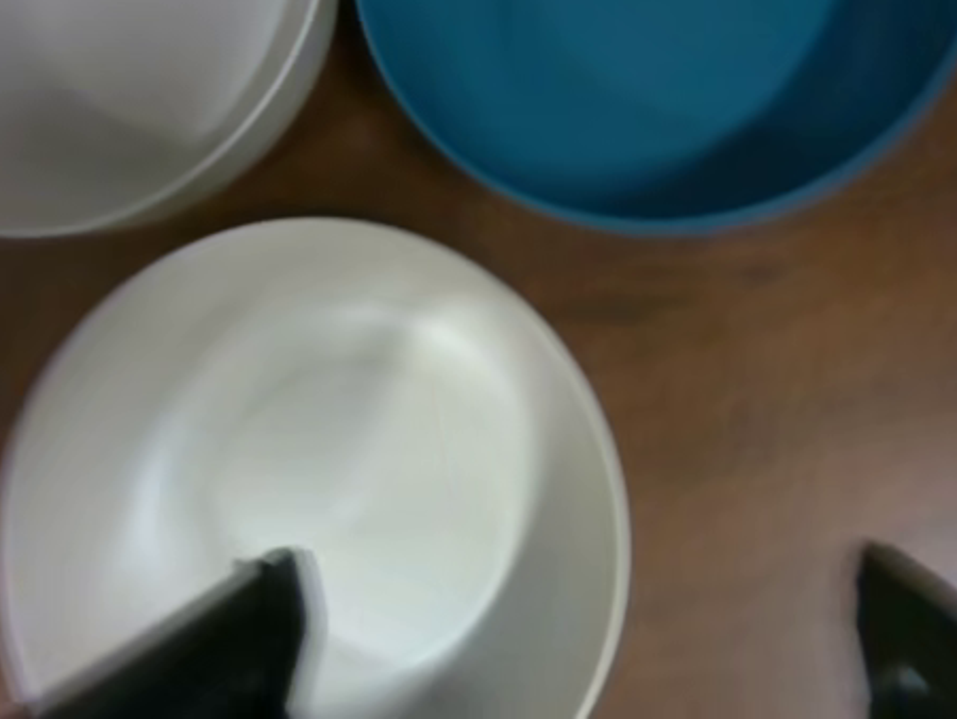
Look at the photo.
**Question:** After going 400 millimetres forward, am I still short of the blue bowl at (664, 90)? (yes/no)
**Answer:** no

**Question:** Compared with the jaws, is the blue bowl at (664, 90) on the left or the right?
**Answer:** right

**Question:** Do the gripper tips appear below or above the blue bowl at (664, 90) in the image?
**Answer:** below

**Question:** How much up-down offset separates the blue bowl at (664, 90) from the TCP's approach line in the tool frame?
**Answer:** up by 46 millimetres

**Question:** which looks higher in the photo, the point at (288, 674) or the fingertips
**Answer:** the fingertips

